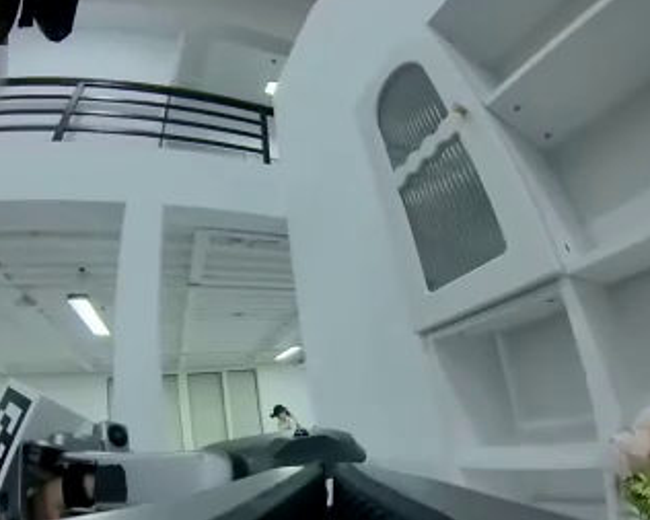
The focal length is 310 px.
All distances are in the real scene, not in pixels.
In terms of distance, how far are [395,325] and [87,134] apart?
8.417 ft

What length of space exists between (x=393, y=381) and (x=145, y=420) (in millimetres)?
1226

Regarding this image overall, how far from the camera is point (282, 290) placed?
3.61m

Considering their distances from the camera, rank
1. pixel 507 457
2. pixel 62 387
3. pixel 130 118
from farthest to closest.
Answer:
pixel 62 387
pixel 130 118
pixel 507 457

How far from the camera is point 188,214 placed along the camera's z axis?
1925 millimetres

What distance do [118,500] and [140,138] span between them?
2711 millimetres

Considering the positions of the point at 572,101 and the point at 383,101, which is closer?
the point at 572,101

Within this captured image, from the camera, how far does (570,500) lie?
441 mm

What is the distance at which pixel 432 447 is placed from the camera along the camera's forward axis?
2.703 feet

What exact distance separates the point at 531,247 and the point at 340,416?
4.057 ft

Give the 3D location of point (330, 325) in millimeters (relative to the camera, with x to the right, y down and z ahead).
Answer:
(25, 324, 1502)

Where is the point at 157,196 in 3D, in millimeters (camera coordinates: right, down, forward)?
(-1025, -415, 1793)

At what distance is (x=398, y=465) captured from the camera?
949mm

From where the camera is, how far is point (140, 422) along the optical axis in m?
1.26

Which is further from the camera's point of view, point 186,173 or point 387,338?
point 186,173

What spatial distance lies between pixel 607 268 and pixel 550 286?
0.09m

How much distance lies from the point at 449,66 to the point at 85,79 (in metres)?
3.06

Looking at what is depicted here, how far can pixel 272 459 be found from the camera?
0.73 metres

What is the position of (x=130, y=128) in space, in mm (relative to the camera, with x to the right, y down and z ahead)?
(-1515, -1081, 2189)

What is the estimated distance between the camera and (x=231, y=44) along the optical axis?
3.49 m

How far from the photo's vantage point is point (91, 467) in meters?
0.12

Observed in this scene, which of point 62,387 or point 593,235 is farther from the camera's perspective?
point 62,387

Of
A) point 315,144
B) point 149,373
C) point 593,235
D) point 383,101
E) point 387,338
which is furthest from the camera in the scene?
point 315,144
